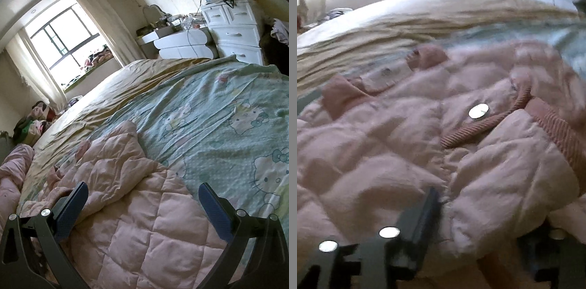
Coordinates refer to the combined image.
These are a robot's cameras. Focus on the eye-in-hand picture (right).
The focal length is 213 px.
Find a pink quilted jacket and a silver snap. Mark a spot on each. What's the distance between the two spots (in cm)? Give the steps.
Pink quilted jacket: at (390, 144), depth ≈ 19.2 cm
Silver snap: at (477, 112), depth ≈ 20.1 cm
Gap across the image ≈ 8.9 cm
Depth gap = 20.1 − 19.2 = 0.9 cm
Distance = √(gap across the image² + depth gap²) = √(8.9² + 0.9²) = 8.9 cm
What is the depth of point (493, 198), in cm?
8.9
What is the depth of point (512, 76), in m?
0.25
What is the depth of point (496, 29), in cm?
48.5
